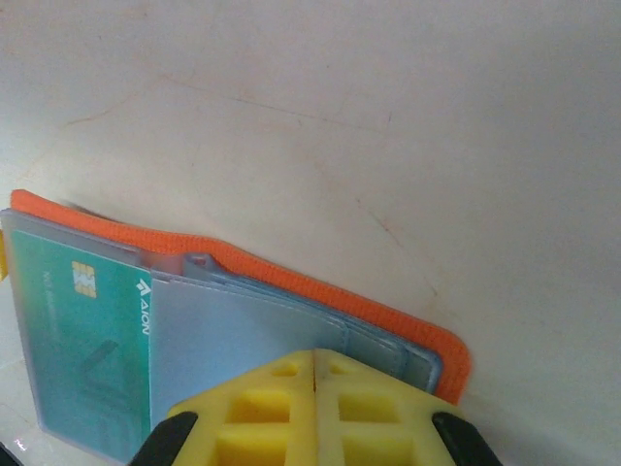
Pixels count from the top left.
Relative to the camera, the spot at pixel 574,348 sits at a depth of 3 in.
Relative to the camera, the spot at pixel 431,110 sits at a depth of 3 in.
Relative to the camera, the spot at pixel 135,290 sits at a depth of 4 in.
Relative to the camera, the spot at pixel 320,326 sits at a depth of 4 in.
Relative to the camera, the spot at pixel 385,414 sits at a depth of 3 in.
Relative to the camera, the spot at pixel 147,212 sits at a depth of 5 in.
